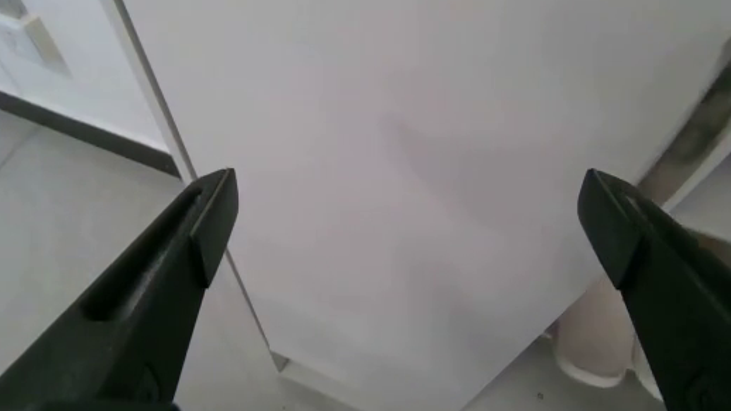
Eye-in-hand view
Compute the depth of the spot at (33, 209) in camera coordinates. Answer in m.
0.929 metres
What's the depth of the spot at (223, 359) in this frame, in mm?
759 millimetres
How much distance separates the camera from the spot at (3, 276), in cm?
84.7 centimetres
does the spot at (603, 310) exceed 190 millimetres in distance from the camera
Yes
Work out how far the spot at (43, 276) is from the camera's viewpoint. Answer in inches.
33.3 inches
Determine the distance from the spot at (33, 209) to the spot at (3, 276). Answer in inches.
5.7 inches
